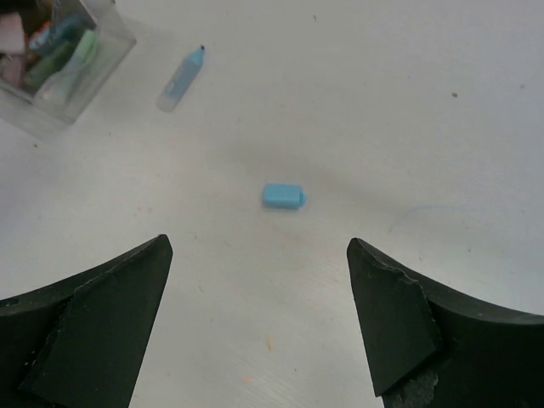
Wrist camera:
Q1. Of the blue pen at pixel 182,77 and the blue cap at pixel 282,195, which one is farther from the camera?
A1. the blue pen

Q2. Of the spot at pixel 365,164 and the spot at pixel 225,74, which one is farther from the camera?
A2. the spot at pixel 225,74

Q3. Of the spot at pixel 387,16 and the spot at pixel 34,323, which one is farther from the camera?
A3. the spot at pixel 387,16

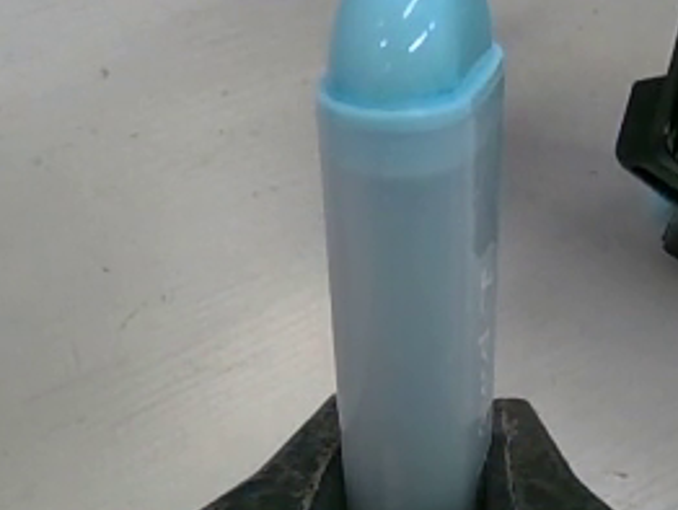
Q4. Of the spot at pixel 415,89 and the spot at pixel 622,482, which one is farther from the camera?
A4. the spot at pixel 622,482

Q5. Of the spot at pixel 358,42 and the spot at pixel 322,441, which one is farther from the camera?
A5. the spot at pixel 322,441

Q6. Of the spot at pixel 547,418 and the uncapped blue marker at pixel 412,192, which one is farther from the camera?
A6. the spot at pixel 547,418

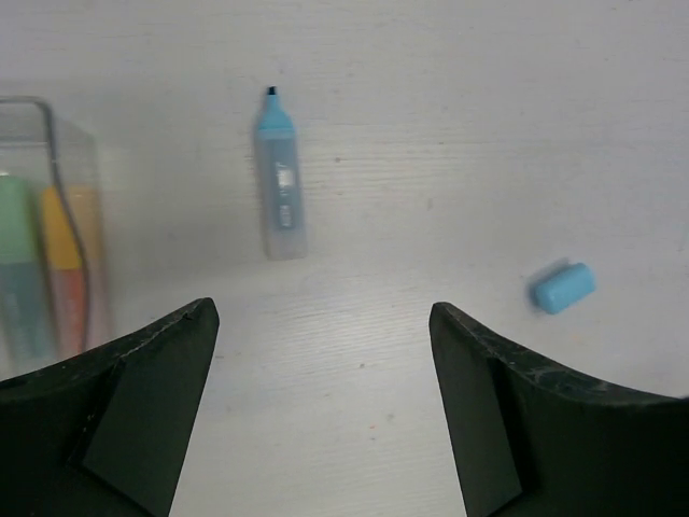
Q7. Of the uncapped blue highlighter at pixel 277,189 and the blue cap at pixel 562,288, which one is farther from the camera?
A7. the blue cap

